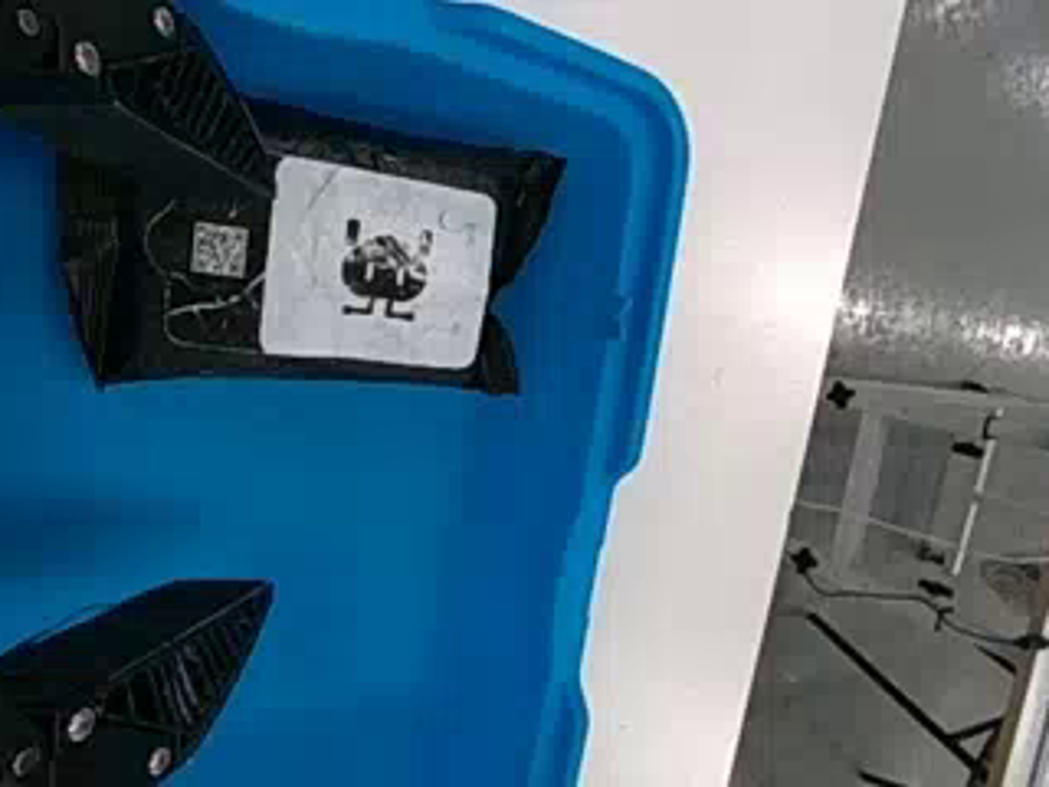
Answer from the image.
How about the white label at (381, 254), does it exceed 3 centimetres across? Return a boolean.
true
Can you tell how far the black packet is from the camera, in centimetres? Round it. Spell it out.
nineteen centimetres
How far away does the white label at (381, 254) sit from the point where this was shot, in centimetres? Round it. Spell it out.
twenty-one centimetres
